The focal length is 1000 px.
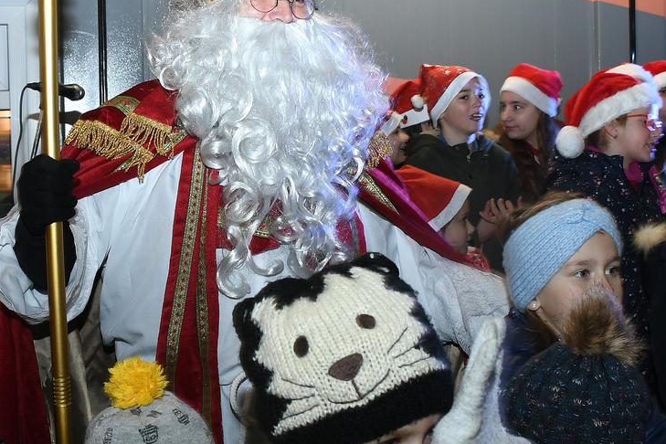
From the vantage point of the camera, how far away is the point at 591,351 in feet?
6.11

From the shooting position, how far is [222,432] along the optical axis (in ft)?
8.11

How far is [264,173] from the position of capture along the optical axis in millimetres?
2538

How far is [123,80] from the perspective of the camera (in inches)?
208

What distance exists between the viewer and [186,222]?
250 cm

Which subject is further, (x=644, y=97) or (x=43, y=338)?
(x=644, y=97)

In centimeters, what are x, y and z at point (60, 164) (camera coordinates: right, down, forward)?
(-61, -13, 223)

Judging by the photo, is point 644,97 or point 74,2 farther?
point 74,2

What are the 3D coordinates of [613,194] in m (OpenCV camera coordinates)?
(1.08, -0.11, 3.90)

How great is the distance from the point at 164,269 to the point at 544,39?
3903 millimetres

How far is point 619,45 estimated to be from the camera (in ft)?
19.4

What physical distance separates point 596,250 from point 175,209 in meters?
1.03

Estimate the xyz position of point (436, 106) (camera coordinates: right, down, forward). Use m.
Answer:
(0.54, -0.60, 5.23)

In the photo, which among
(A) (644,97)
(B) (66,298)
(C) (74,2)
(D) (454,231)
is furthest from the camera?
(C) (74,2)

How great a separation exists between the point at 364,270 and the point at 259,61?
46.3 inches

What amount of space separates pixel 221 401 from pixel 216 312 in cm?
22

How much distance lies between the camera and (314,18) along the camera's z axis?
109 inches

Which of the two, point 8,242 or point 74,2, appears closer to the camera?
point 8,242

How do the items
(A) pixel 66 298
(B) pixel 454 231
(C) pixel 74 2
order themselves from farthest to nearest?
(C) pixel 74 2, (B) pixel 454 231, (A) pixel 66 298

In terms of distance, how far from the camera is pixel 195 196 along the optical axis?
2526mm

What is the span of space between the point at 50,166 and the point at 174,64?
0.59 meters

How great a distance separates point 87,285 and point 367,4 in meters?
3.51

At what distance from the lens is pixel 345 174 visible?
2.68 meters
